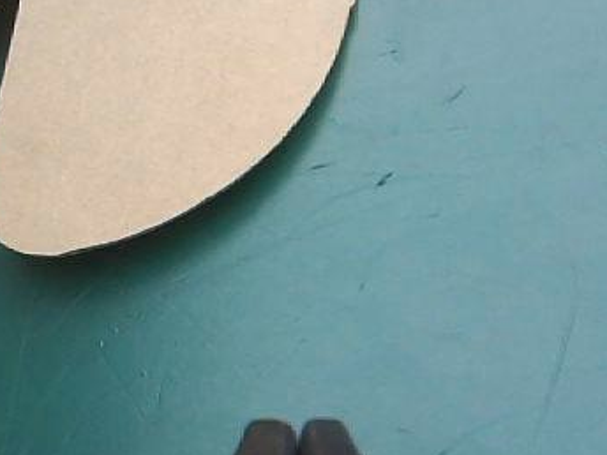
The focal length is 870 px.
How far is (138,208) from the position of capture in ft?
0.72

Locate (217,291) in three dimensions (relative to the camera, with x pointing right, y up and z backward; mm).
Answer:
(-22, -16, -218)

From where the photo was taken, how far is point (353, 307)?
0.21 m

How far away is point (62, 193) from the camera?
0.22m

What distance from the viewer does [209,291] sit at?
21.8 cm

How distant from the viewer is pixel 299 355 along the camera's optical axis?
0.21 m

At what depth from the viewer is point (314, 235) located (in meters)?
0.22

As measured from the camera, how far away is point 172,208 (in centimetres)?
21.9

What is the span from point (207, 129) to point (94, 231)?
4.0 centimetres

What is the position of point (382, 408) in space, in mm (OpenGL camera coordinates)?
(18, -42, -203)

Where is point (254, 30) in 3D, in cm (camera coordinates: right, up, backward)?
(-1.3, 5.4, -24.0)

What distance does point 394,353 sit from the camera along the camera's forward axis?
20.8cm

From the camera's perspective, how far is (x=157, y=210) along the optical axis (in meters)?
0.22
